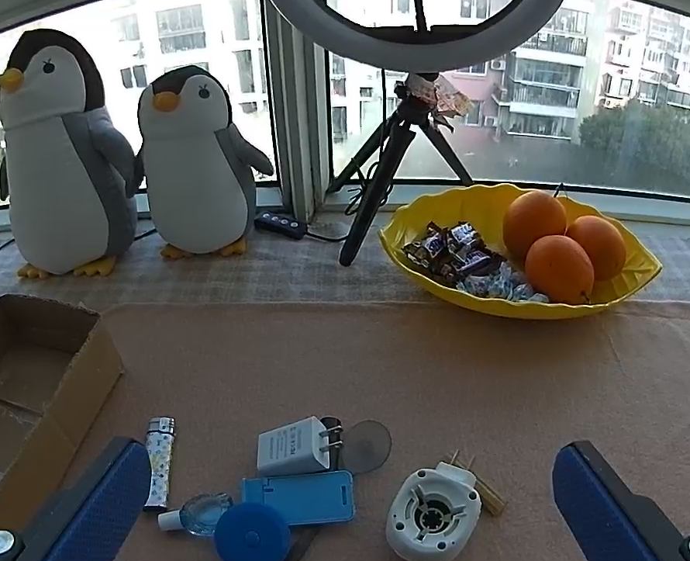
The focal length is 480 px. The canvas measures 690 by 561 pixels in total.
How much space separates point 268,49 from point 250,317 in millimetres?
289

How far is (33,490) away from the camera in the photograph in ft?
0.904

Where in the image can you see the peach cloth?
[425,370]

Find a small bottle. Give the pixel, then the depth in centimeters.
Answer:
(196,515), 29.0 centimeters

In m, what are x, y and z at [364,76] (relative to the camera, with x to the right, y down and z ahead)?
(0.023, -0.241, 0.531)

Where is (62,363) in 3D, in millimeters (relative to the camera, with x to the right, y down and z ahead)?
(-278, 78, 407)

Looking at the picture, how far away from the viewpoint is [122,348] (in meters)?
0.430

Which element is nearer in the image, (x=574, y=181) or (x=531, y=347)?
(x=531, y=347)

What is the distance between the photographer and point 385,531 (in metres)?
0.263

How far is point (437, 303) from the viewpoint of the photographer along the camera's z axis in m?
0.466

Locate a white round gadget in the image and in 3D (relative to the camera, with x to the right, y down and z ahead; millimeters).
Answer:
(432,513), at (54, 142, 266)

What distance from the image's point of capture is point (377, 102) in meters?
0.552

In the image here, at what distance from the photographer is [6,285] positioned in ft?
1.707

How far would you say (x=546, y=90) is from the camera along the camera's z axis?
1.736ft

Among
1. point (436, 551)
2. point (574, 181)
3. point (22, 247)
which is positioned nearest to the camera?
point (436, 551)

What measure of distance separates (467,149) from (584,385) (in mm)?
338

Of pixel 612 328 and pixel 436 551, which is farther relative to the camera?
pixel 612 328

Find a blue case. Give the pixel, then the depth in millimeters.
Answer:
(301, 498), 299 millimeters

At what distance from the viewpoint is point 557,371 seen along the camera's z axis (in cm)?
39.3

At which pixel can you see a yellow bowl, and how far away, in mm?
(517,303), 387 mm

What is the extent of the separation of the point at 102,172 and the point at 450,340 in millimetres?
422

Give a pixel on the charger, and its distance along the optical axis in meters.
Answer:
(288, 448), 0.312 meters

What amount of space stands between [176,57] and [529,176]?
18.89 inches
